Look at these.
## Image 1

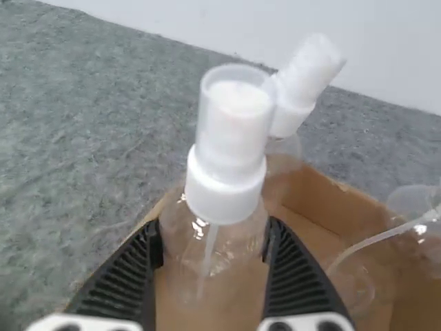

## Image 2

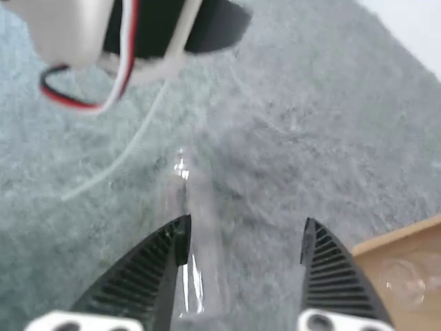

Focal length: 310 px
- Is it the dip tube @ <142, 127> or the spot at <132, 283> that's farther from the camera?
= dip tube @ <142, 127>
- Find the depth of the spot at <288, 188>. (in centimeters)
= 26.2
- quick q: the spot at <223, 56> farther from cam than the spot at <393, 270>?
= yes
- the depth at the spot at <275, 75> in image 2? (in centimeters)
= 32.6
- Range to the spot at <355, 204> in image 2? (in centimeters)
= 27.1
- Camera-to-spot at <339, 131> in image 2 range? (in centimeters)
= 30.9
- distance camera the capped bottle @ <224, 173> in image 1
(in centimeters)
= 7.6
